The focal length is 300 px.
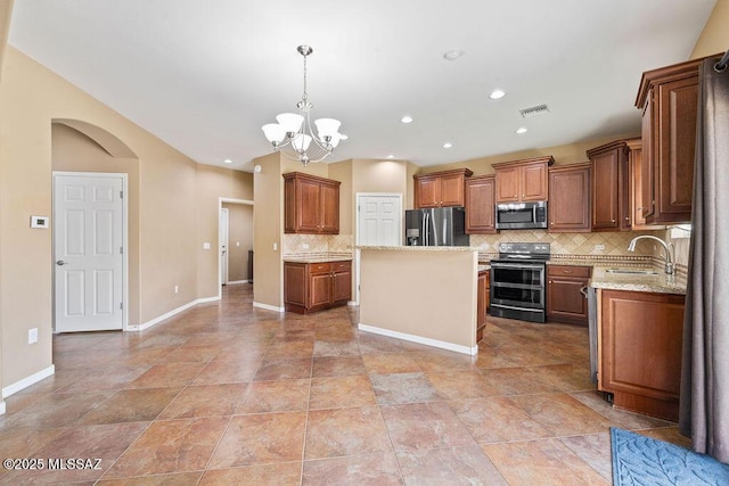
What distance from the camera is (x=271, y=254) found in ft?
17.6

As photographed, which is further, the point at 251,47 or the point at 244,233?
the point at 244,233

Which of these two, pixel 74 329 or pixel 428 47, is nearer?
pixel 428 47

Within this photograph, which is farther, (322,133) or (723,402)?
(322,133)

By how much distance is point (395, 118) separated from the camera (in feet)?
12.5

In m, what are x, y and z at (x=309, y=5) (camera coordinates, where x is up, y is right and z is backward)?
(1.53, -0.35, -1.95)

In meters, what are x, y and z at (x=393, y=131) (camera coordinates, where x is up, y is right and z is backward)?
(1.56, 0.41, -4.25)

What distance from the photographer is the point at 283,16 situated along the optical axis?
2055 millimetres

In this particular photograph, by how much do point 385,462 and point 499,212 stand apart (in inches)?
175

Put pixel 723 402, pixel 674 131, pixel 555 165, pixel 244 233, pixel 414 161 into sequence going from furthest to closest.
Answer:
pixel 244 233 > pixel 414 161 > pixel 555 165 > pixel 674 131 > pixel 723 402

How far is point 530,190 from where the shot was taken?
4844 mm

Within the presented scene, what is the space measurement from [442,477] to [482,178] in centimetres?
471

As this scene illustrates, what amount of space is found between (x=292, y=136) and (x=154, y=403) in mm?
2340

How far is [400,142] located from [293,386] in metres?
3.74

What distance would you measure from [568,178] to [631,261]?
1.47m

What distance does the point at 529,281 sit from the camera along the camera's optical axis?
15.0 feet

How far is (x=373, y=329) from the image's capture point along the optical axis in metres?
4.02

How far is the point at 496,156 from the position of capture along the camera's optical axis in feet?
18.0

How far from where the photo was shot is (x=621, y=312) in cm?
216

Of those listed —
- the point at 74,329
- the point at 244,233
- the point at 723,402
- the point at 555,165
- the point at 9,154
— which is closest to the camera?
the point at 723,402

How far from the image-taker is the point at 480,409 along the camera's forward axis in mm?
2189

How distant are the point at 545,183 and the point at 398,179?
95.9 inches

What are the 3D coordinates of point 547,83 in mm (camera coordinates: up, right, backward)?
(1537, 1762, -2934)
